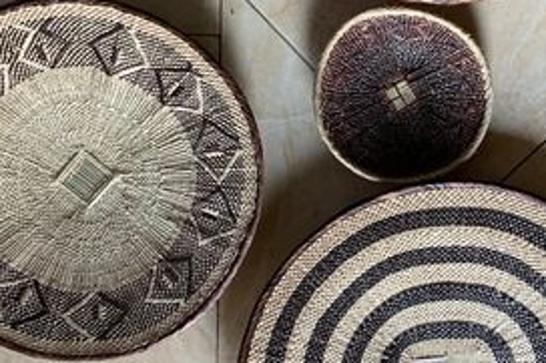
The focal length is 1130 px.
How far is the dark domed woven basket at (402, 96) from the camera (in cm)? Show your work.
Edge pixels: (402, 8), (402, 185)
Physical size ≈ 25.2 cm
Size in the image = 185 - 8 = 177 px
Distance = focal length * physical size / size in the image = 1130 * 25.2 / 177 = 160.9 cm
